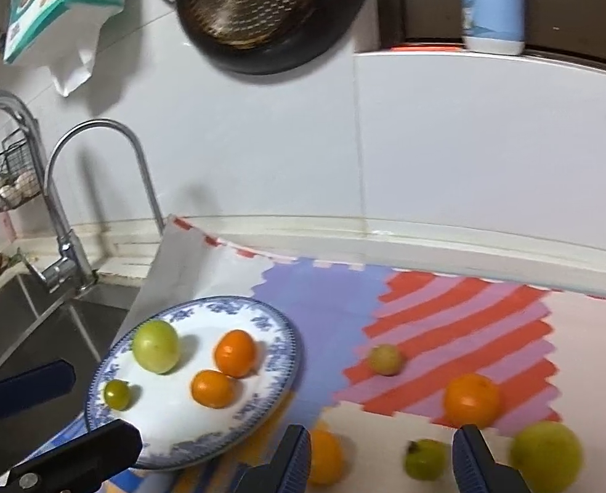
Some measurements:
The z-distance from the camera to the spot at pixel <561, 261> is 0.332 meters.
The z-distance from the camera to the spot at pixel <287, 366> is 0.308 meters.
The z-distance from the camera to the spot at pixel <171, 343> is 0.333 meters.
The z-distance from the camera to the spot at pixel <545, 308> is 0.328 meters.
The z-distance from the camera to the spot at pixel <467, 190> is 0.364 meters.
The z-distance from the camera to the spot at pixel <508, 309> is 0.341 meters.
